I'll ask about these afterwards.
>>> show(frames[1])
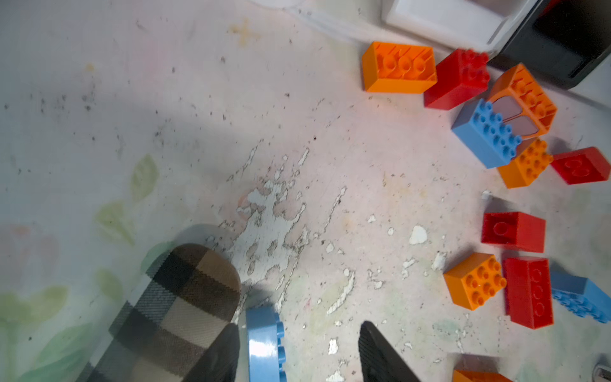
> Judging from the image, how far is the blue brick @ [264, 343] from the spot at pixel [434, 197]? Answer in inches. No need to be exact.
My estimate is 8 inches.
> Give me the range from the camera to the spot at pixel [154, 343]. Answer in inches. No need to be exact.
Depth: 5 inches.
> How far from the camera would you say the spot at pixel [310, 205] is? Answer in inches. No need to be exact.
The depth is 7 inches.
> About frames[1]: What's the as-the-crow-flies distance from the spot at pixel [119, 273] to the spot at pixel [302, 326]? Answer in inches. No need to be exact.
Just about 5 inches.
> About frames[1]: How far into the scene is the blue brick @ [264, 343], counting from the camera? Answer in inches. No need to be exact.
Roughly 6 inches.
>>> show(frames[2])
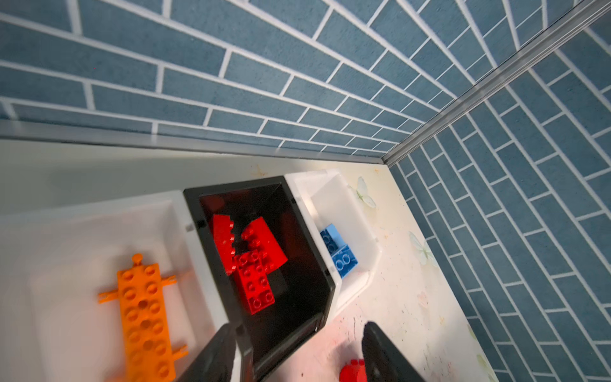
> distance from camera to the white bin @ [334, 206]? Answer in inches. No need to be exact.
Roughly 14 inches from the viewpoint.
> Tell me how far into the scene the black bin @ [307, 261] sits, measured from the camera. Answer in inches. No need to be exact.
Looks like 10 inches.
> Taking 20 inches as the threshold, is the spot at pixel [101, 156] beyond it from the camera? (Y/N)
N
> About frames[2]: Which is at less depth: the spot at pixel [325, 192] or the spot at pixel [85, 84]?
The spot at pixel [85, 84] is the nearer one.
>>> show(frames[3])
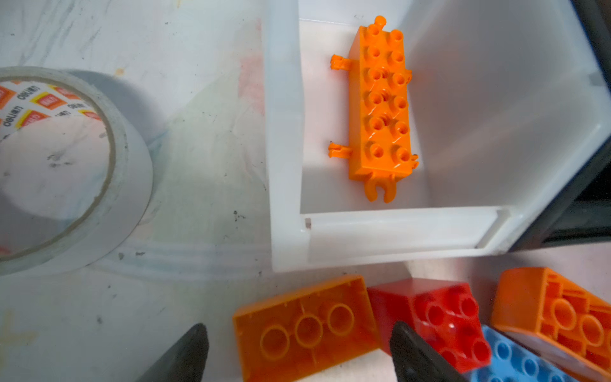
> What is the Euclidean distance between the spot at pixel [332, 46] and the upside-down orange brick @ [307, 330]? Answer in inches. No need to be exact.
Around 7 inches.
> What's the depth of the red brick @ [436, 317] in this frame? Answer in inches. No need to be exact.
4 inches from the camera.
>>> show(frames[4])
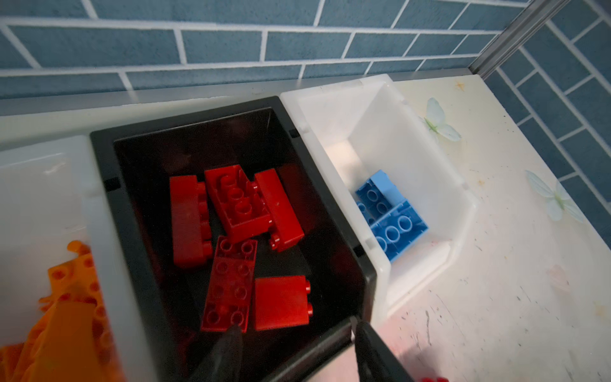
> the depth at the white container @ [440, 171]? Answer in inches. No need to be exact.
Roughly 7 inches from the viewpoint.
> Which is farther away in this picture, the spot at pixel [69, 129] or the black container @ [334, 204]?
The farther one is the spot at pixel [69, 129].
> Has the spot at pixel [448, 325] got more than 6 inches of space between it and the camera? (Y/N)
Y
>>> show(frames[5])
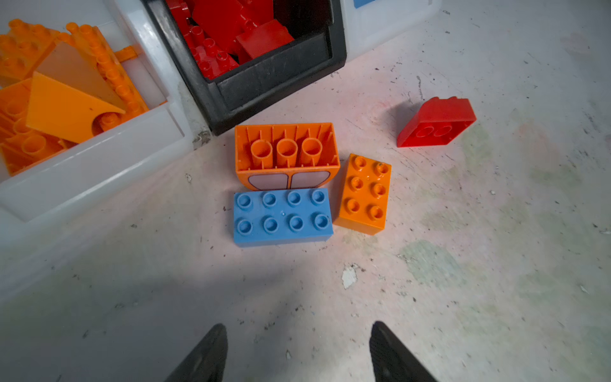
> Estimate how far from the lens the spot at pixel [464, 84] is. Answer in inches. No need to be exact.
Somewhere near 9 inches.
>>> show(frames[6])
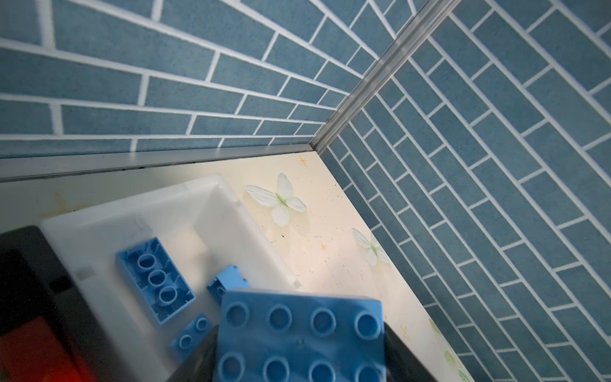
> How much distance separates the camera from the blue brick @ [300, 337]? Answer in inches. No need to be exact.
Roughly 3 inches from the viewpoint.
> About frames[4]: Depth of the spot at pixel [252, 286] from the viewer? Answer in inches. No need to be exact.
The camera is 6 inches from the spot at pixel [252, 286].
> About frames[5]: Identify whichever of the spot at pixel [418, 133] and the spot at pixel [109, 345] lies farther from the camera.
The spot at pixel [418, 133] is the more distant one.
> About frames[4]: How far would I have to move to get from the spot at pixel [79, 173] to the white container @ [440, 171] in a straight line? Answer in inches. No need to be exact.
That's roughly 10 inches.
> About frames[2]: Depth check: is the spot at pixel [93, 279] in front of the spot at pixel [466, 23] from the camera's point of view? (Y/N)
Y
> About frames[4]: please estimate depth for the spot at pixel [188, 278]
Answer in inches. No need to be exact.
Its depth is about 7 inches.
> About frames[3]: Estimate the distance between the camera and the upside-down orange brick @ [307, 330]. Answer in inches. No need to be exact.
Around 4 inches.
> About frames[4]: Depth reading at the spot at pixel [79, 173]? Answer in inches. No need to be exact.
Its depth is about 4 inches.
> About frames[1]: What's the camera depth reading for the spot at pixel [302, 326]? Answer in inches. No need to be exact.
Looks like 7 inches.
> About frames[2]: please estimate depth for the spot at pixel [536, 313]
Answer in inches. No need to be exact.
That's 19 inches.
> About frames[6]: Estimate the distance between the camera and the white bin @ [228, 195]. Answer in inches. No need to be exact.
8 inches from the camera.
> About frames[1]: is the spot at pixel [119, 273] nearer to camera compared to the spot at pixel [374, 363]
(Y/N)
N
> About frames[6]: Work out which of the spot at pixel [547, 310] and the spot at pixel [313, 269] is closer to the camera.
That's the spot at pixel [313, 269].
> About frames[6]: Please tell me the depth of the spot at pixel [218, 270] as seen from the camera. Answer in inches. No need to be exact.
9 inches or so.
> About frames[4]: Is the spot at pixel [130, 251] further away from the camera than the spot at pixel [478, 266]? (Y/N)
N
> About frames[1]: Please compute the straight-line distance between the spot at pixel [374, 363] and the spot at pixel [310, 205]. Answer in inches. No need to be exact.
That's roughly 5 inches.
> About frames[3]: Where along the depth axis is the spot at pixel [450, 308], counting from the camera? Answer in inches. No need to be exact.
About 4 inches.
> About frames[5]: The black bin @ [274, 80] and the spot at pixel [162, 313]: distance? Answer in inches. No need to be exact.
6 inches or so.
